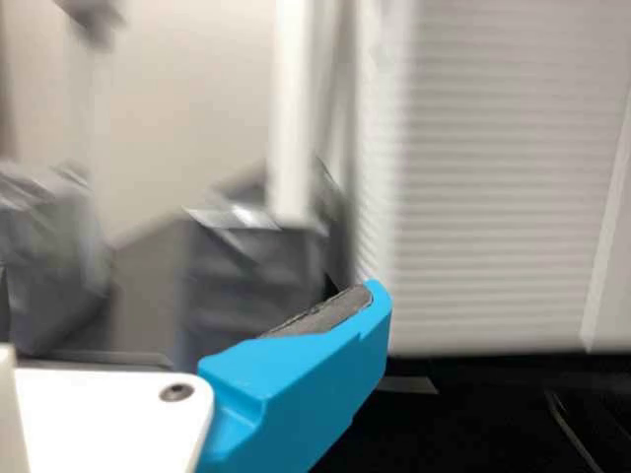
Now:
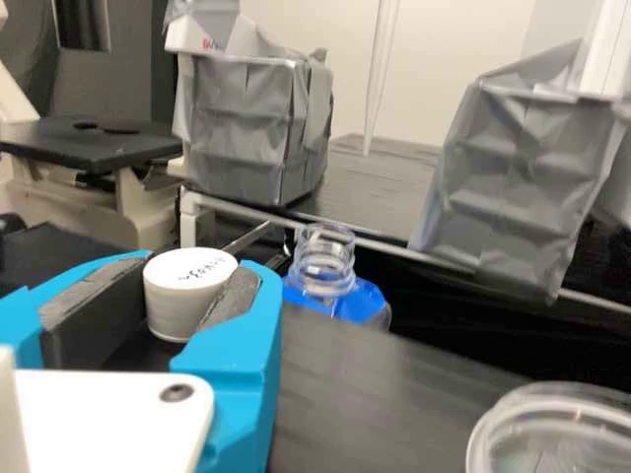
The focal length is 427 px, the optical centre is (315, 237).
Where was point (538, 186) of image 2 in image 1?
[271, 303]
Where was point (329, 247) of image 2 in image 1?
hidden
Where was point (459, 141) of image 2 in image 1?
[192, 273]
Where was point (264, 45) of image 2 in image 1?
out of view
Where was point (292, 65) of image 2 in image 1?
[18, 207]
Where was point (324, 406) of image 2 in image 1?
out of view
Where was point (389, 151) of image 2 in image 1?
hidden
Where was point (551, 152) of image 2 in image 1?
[272, 272]
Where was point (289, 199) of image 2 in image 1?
[49, 341]
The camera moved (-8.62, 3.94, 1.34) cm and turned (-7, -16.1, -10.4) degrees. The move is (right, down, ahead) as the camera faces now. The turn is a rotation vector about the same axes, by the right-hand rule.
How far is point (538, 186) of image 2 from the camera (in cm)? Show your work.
Match in image 1: (271, 303)
Lens distortion: small
Corrected for the turn = (271, 303) rotated by (7, 16.1, 10.4) degrees = (385, 253)
Shift in x = 385 − 538 = -153 px
Pixels from centre = 385 − 315 = 70 px
Depth = (focal length × move right − pixels from centre × move ahead) ÷ shift = (427 × (-8.62) − 70 × 1.34) ÷ (-153) = (-3680.74 − 93.8) ÷ (-153) = -3774.54 ÷ (-153) = 24.7 cm
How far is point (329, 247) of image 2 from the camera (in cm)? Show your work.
Match in image 1: hidden, so can't triangulate
Depth by eye ≈ 25.3 cm
